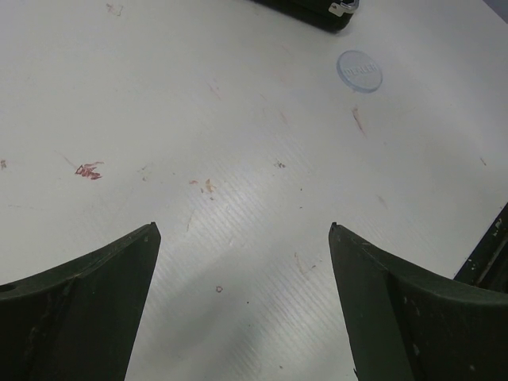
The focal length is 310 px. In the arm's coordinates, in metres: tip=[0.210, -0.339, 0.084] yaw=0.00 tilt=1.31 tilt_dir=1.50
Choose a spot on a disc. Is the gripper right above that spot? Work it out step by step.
Disc: pixel (359, 71)
Where the gripper would land: (218, 262)
Offset right in the picture ≈ 0.133 m
Offset up in the picture ≈ 0.202 m
Picture right, in the arm's axes = (cos(yaw), sin(yaw)) = (cos(0.00), sin(0.00)) = (1.000, 0.000)
Picture up, in the arm's axes = (-sin(yaw), cos(yaw)) = (0.000, 1.000)
Move = offset right × picture right + offset up × picture up = 0.133 × (1.000, 0.000) + 0.202 × (0.000, 1.000) = (0.133, 0.202) m
Target = tip + move = (0.210, -0.339) + (0.133, 0.202) = (0.343, -0.137) m
Length of the move = √(0.133² + 0.202²) = 0.242 m
Lined up (within 0.02 m)? 0.242 ≥ 0.02, so no
